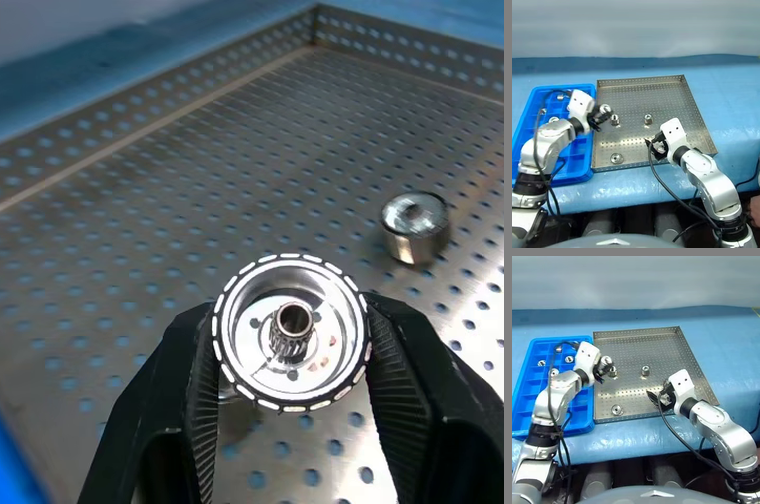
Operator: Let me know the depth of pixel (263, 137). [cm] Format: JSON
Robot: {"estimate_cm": 37.6}
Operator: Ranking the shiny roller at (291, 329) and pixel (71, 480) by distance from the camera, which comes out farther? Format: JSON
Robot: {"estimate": "pixel (71, 480)"}
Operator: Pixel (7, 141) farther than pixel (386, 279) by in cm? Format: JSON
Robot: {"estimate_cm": 4.8}
